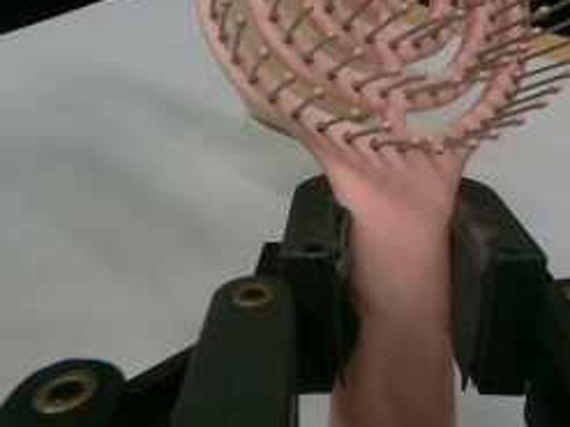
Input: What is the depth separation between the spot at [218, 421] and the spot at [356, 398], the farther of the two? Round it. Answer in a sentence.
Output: With the spot at [218, 421] set to zero depth, the spot at [356, 398] sits at 3 cm.
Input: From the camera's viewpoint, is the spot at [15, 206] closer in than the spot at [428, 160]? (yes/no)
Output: No.
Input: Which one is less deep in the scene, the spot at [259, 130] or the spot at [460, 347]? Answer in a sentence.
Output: Comparing how far the spot at [259, 130] and the spot at [460, 347] are from the camera, the nearer is the spot at [460, 347].
